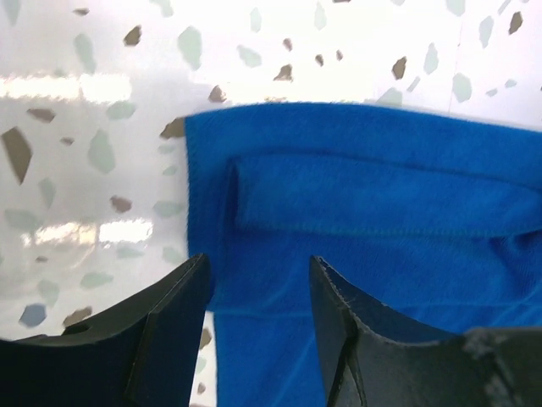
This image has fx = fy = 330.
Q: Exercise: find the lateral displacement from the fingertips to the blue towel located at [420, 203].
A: That's 10.0 centimetres right.
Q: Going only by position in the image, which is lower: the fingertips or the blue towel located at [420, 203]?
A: In the image, the fingertips appear lower than the blue towel located at [420, 203].
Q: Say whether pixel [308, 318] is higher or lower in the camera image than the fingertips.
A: In the camera image, pixel [308, 318] appears lower than the fingertips.
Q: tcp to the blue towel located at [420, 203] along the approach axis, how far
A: About 5.9 centimetres along the axis.
